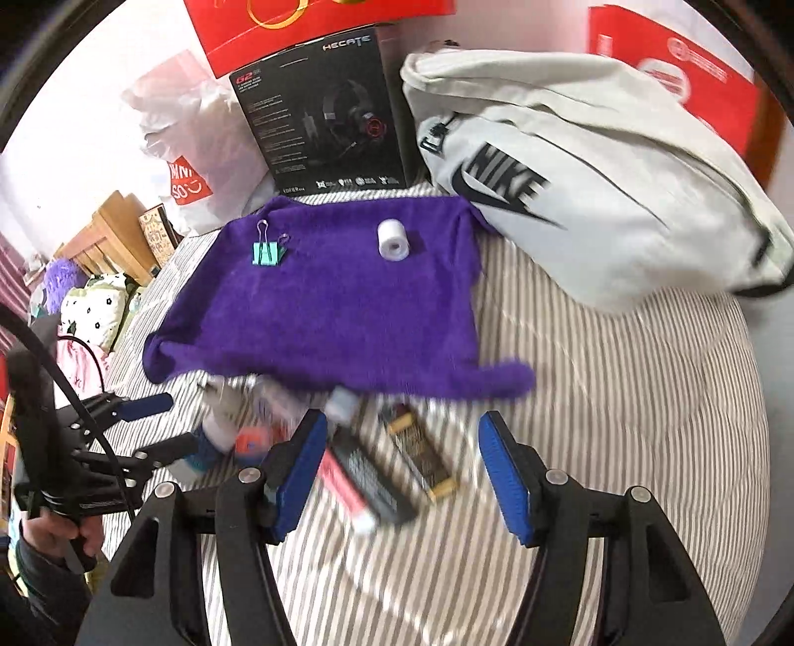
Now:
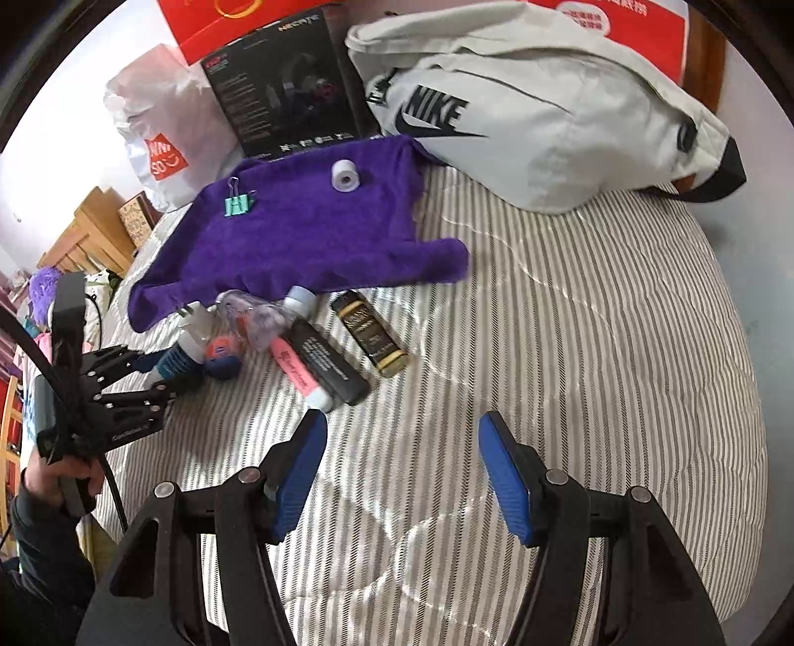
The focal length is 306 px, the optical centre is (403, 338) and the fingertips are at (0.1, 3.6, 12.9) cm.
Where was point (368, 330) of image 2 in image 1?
[419, 452]
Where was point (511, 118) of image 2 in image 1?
[598, 215]
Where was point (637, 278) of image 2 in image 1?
[685, 393]
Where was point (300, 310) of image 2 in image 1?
[343, 416]
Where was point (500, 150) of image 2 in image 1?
[577, 246]
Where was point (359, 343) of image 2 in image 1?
[408, 462]
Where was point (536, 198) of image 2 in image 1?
[603, 300]
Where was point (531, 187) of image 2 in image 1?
[602, 291]
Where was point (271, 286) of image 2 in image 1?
[306, 374]
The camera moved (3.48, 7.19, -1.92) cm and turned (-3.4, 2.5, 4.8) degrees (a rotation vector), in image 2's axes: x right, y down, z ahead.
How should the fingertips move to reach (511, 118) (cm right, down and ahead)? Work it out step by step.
Match in image 1: (598, 215)
Lens distortion: too large to triangulate
Depth: about 19.3 cm
Right of the camera: about 8.9 cm
Down from the camera: about -18.2 cm
From the fingertips = (right, down, depth) - fingertips = (8.9, -18.2, 19.3) - (0.1, 3.6, 12.9) = (8.8, -21.8, 6.4) cm
Is that point where the fingertips would close? no
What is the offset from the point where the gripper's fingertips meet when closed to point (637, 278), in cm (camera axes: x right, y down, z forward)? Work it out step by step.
Match in image 1: (685, 393)
Lens distortion: too large to triangulate
Depth: about 21.4 cm
Right of the camera: about 21.3 cm
Down from the camera: about -5.4 cm
From the fingertips = (right, down, depth) - fingertips = (21.3, -5.4, 21.4) - (0.1, 3.6, 12.9) = (21.2, -9.0, 8.5) cm
Is that point where the fingertips would close? no
